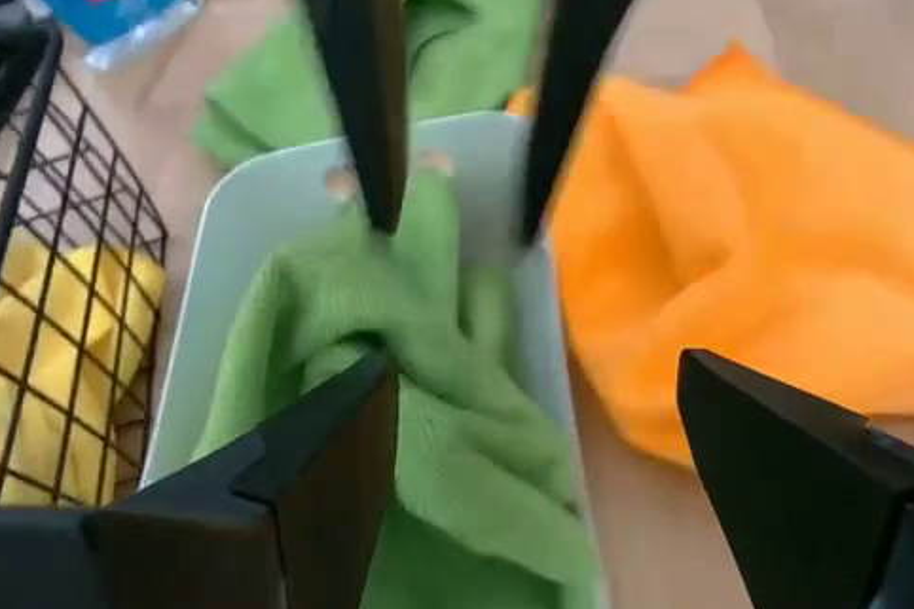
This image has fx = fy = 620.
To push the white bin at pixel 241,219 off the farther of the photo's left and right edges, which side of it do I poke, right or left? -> Left.
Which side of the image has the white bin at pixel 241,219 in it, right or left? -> Left.
